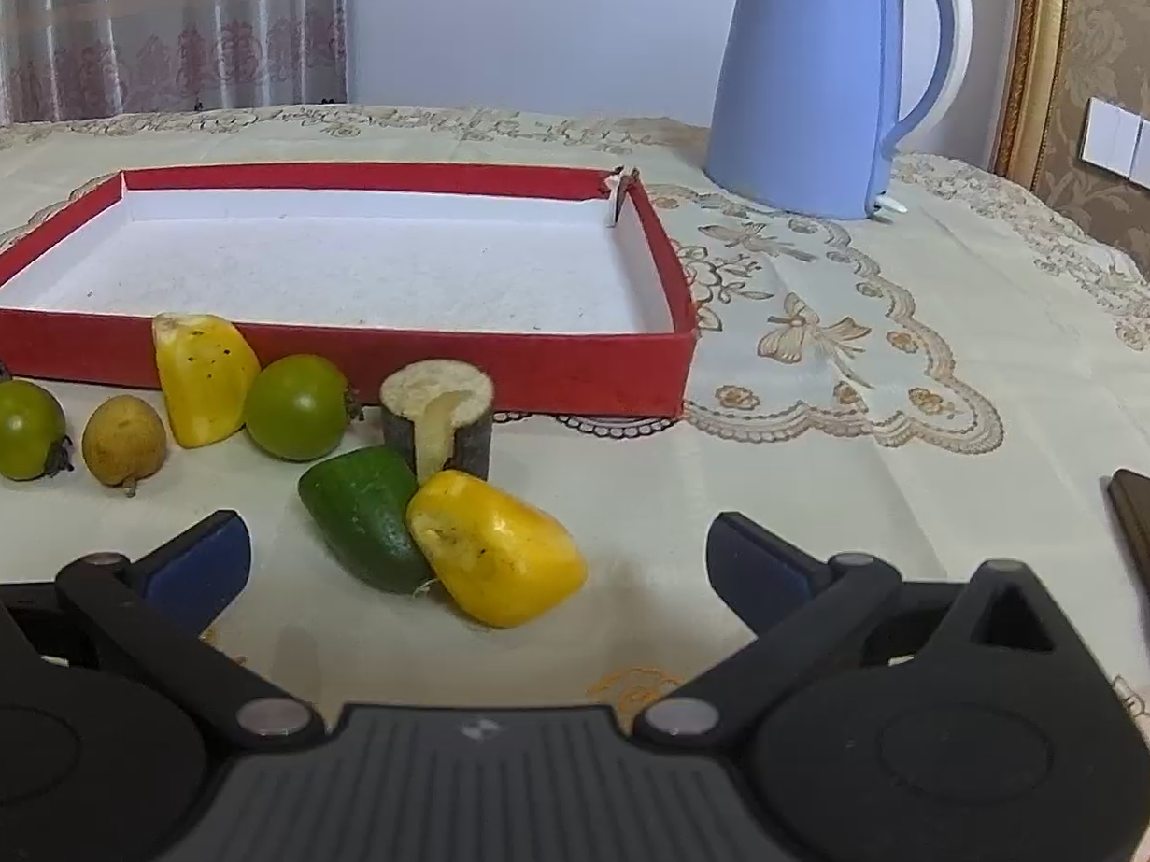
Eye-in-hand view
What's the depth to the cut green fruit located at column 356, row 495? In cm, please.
about 17.6 centimeters
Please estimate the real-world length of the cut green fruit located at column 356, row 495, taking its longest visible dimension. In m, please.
about 0.041 meters
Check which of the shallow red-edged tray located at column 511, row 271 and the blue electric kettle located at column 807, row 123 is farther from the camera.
the blue electric kettle
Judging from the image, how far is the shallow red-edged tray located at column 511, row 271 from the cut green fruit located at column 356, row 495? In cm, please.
about 19.3 centimeters
